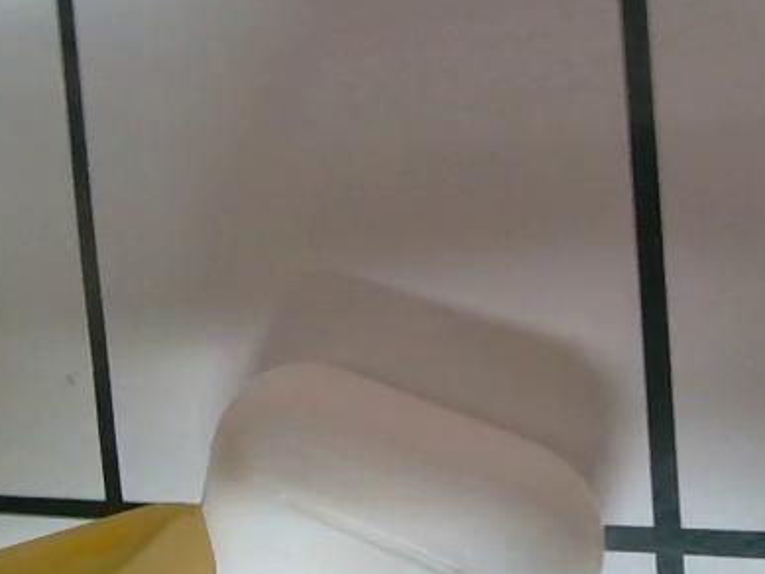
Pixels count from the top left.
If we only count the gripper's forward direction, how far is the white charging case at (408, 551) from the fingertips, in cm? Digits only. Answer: 0.8
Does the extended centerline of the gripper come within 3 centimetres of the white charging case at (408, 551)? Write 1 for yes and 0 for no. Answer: 1
